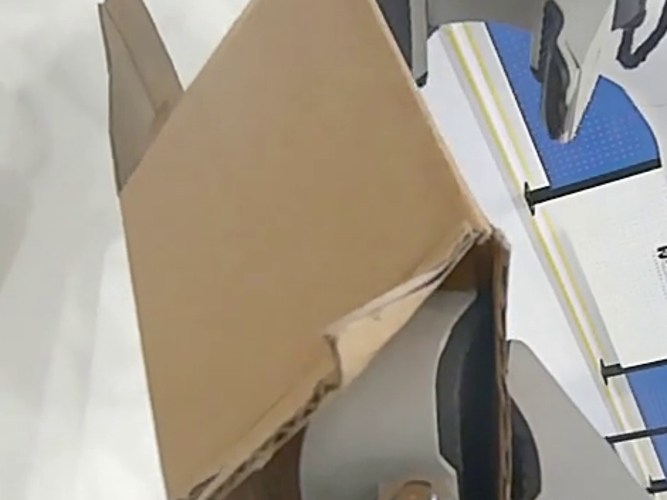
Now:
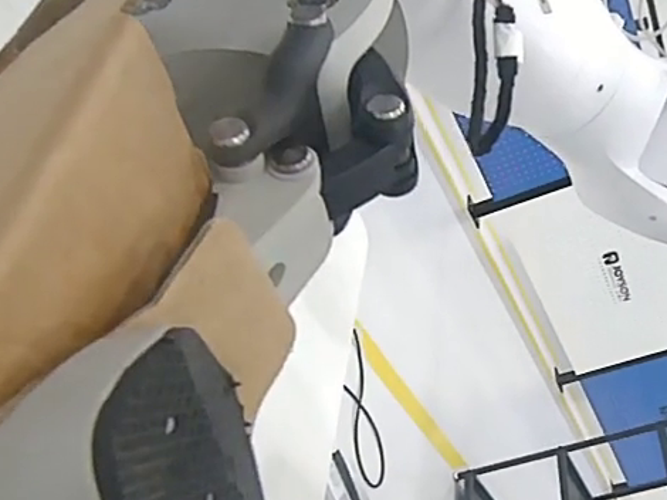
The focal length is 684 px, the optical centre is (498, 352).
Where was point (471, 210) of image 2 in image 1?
[528, 197]
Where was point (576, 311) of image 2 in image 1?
[626, 304]
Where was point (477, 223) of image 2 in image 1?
[533, 210]
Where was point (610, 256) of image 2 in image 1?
[665, 250]
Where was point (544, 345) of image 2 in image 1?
[591, 336]
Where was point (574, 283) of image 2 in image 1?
[626, 275]
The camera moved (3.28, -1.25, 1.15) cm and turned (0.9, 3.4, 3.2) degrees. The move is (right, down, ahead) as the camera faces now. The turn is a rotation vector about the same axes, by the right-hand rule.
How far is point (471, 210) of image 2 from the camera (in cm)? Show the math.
Match in image 1: (528, 197)
Lens distortion: small
Without the rotation = (528, 197) rotated by (-0.9, -3.4, -3.2) degrees = (479, 208)
Parallax in x = 479 - 471 = 8 px, too small to triangulate
Depth by eye ≈ 340.2 cm
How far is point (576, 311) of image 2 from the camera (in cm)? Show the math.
Match in image 1: (626, 304)
Lens distortion: small
Without the rotation = (626, 304) rotated by (-0.9, -3.4, -3.2) degrees = (582, 309)
Parallax in x = 582 - 576 = 6 px, too small to triangulate
Depth by eye ≈ 386.1 cm
